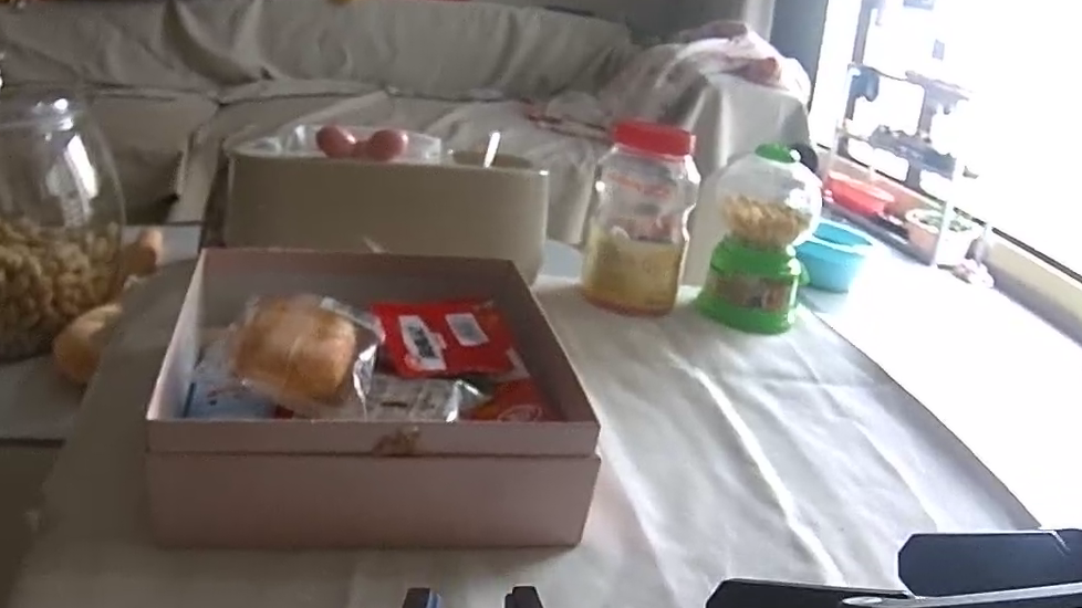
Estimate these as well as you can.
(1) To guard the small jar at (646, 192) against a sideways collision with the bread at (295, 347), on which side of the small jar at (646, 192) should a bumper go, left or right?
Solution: Left.
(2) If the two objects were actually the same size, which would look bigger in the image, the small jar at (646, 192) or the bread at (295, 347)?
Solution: The bread.
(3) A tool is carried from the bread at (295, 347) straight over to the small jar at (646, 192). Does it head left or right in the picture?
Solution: Right.
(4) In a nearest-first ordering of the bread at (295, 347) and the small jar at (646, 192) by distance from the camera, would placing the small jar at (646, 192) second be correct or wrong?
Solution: Correct.
